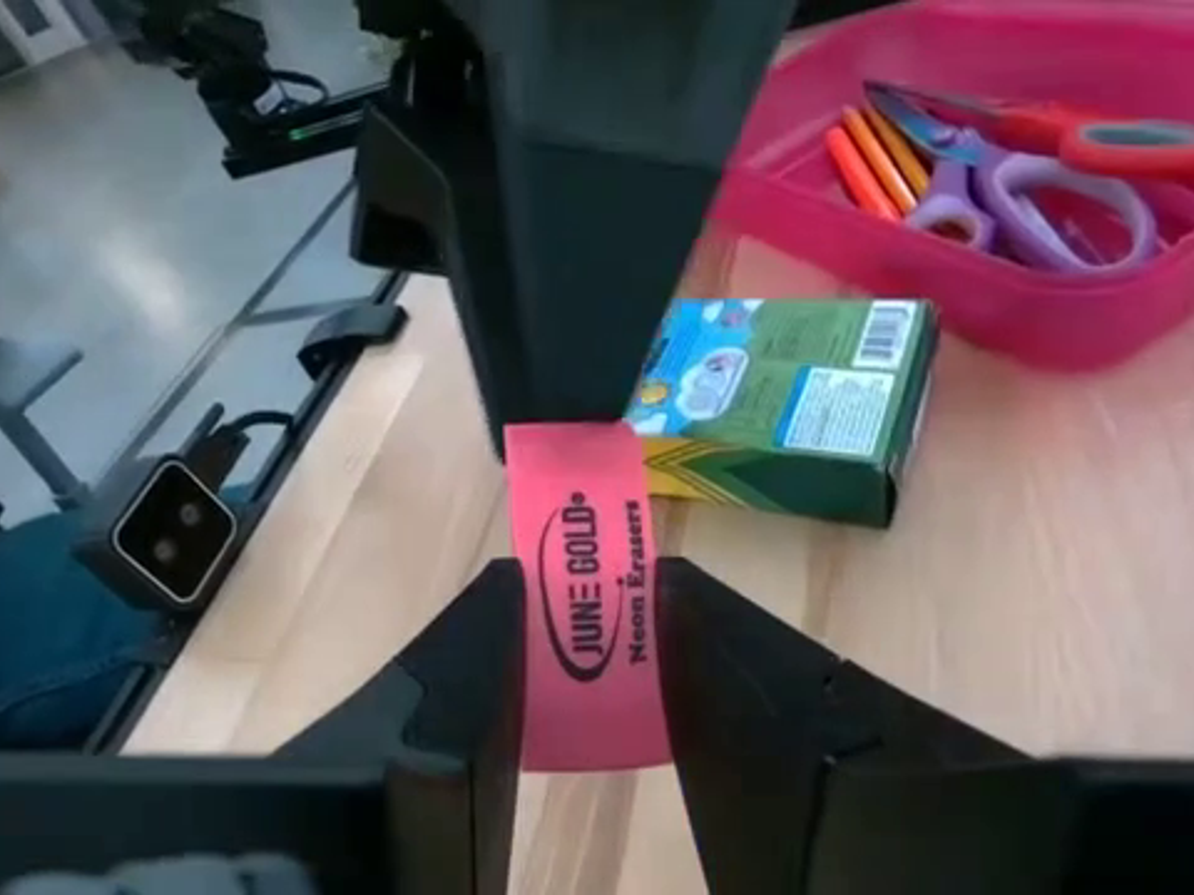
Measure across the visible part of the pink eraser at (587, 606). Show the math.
True span ≈ 4.5 cm
Edge pixels: (578, 423), (596, 768)
Apparent span = sqrt((596 - 578)^2 + (768 - 423)^2) = 345 px
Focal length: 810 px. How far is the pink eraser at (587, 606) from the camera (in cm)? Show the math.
Depth = focal length * true span / apparent span = 810 * 4.5 / 345 = 10.6 cm
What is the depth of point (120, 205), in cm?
386.9
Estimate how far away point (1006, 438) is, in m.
0.236
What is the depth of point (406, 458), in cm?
33.6
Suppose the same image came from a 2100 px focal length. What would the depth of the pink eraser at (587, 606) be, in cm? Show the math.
Depth = focal length * true span / apparent span = 2100 * 4.5 / 345 = 27.4 cm
